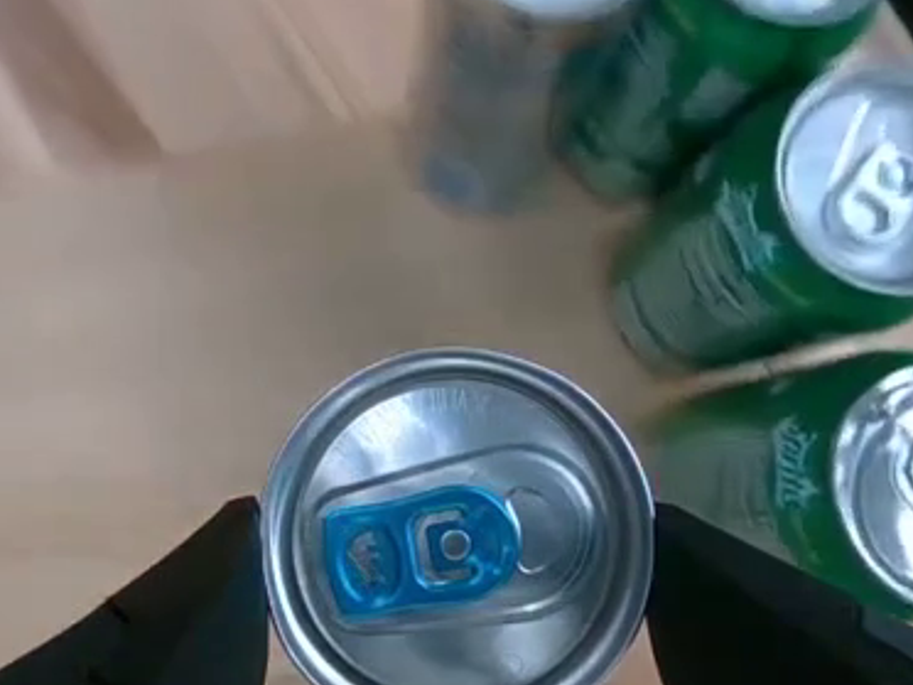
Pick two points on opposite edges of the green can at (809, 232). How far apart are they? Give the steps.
Actual size ~ 5.6 cm
Opposite edges: (777, 98), (834, 334)
Size in pixels = sqrt((834 - 777)**2 + (334 - 98)**2) = 243 px
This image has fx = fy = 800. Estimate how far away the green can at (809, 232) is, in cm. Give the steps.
Distance = focal length * actual size / size in pixels = 800 * 5.6 / 243 = 18.4 cm
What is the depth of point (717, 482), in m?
0.210
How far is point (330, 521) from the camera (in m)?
0.103
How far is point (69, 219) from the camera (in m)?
0.296
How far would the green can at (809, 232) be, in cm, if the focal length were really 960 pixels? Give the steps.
Distance = focal length * actual size / size in pixels = 960 * 5.6 / 243 = 22.1 cm
